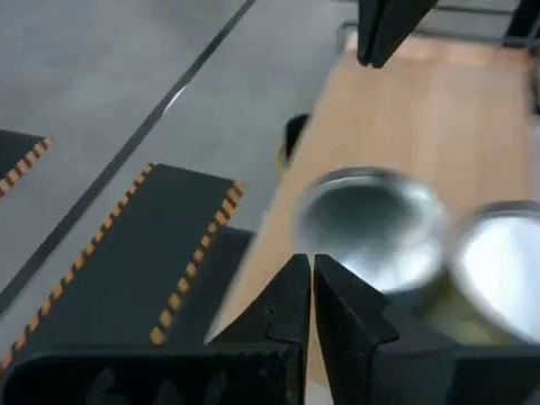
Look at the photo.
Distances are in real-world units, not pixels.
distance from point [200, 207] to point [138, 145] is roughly 0.56 m
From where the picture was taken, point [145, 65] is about 2.24 m away.
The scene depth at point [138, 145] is 1.81 m.
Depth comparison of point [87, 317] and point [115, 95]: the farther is point [115, 95].
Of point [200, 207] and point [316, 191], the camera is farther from point [200, 207].
